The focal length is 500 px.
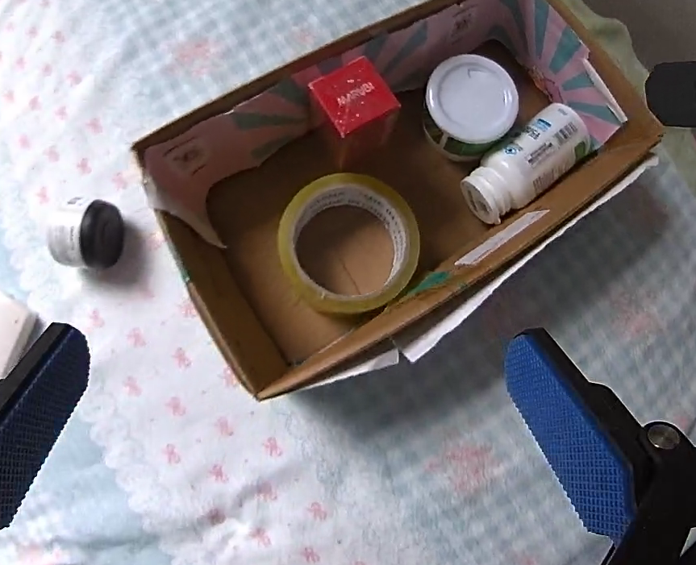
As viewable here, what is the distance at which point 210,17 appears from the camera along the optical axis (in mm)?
393

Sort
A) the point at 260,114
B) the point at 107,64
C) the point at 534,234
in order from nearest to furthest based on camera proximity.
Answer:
the point at 534,234 < the point at 260,114 < the point at 107,64

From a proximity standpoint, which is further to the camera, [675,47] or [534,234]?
[675,47]

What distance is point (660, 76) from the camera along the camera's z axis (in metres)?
0.12

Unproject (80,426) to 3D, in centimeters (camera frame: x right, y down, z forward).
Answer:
(-21.1, 12.7, 35.2)

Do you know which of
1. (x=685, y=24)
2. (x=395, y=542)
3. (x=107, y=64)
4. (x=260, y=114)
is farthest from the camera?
(x=685, y=24)

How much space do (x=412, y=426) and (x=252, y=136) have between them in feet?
0.79

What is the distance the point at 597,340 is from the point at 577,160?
142 millimetres

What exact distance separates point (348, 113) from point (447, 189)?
13.0 cm

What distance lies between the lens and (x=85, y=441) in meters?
0.35

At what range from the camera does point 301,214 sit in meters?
0.33

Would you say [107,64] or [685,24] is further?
[685,24]

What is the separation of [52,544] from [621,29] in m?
0.74

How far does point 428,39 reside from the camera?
32.2cm

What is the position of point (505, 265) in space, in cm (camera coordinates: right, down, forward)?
(9.2, -0.8, 28.3)

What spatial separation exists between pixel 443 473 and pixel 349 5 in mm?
402

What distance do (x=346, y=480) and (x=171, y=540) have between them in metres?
0.15

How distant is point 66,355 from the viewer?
0.328 ft

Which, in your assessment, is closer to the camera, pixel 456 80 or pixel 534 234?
pixel 534 234

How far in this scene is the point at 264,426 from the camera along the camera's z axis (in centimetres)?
35.7

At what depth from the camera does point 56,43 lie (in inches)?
15.28

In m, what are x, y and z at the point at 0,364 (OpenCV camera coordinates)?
(-0.284, 0.083, 0.340)

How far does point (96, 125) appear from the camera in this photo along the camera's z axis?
14.94 inches
